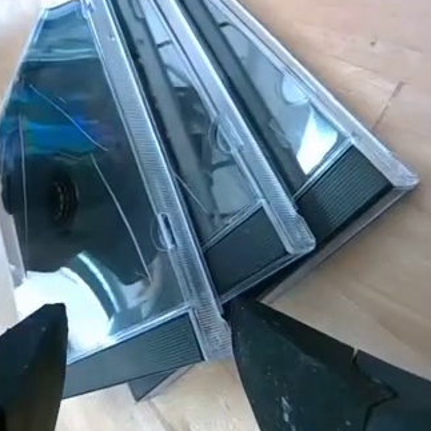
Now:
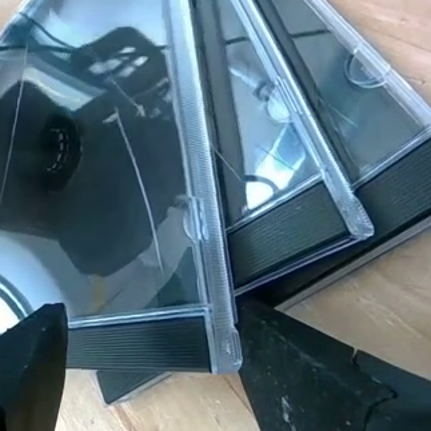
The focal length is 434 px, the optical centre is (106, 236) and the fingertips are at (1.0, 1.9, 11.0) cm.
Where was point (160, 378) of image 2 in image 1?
[178, 374]
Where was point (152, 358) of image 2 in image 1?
[161, 356]
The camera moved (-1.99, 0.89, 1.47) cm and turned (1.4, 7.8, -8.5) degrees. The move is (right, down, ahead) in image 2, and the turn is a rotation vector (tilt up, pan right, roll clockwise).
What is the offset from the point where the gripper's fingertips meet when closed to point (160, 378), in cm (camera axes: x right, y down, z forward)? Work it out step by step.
Same point in image 1: (178, 374)
Lens distortion: small
Without the rotation = (178, 374) rotated by (-1.4, -7.8, 8.5) degrees = (97, 389)
Disparity in x = 97 - 160 = -63 px
Pixels from centre = 97 - 106 = -9 px
Depth = (focal length · move right - pixels from centre · move ahead) / disparity = (434 · (-1.99) - (-9) · 1.47) / (-63) = (-863.66 - (-13.23)) / (-63) = -850.43 / (-63) = 13.5 cm
Right of the camera = (x - centre x) · depth / focal length = (160 - 106) · 13.5 / 434 = 1.7 cm
Down from the camera = (y - centre y) · depth / focal length = (378 - 236) · 13.5 / 434 = 4.4 cm
Offset = (right, down, depth) - fingertips = (1.7, 4.4, 13.5) - (1.0, 1.9, 11.0) = (0.7, 2.5, 2.5) cm
Between the fingers? no
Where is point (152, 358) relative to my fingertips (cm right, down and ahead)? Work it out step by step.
Same point in image 1: (161, 356)
Lens distortion: small
Without the rotation = (161, 356) rotated by (-1.4, -7.8, 8.5) degrees = (83, 369)
Disparity in x = 83 - 152 = -69 px
Pixels from centre = 83 - 106 = -23 px
Depth = (focal length · move right - pixels from centre · move ahead) / disparity = (434 · (-1.99) - (-23) · 1.47) / (-69) = (-863.66 - (-33.81)) / (-69) = -829.85 / (-69) = 12.0 cm
Right of the camera = (x - centre x) · depth / focal length = (152 - 106) · 12.0 / 434 = 1.3 cm
Down from the camera = (y - centre y) · depth / focal length = (358 - 236) · 12.0 / 434 = 3.4 cm
Offset = (right, down, depth) - fingertips = (1.3, 3.4, 12.0) - (1.0, 1.9, 11.0) = (0.3, 1.5, 1.0) cm
Between the fingers? maybe
